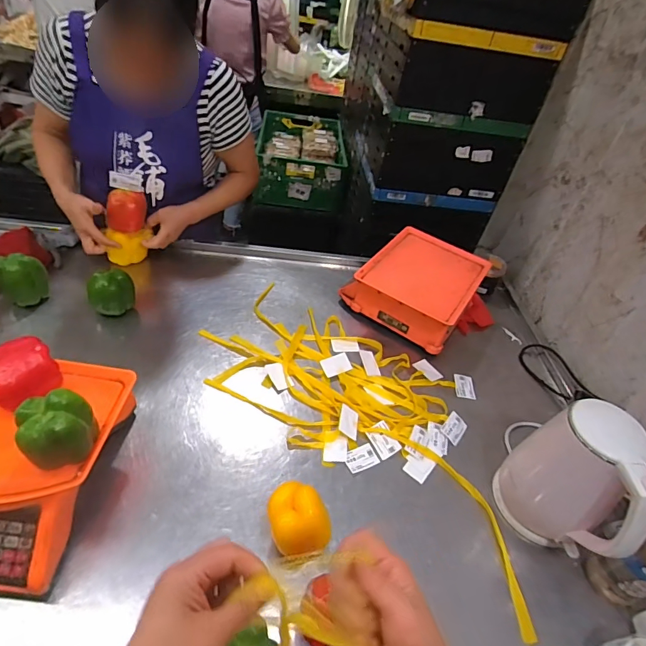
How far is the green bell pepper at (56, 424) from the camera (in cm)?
51.8
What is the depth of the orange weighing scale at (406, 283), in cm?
101.8
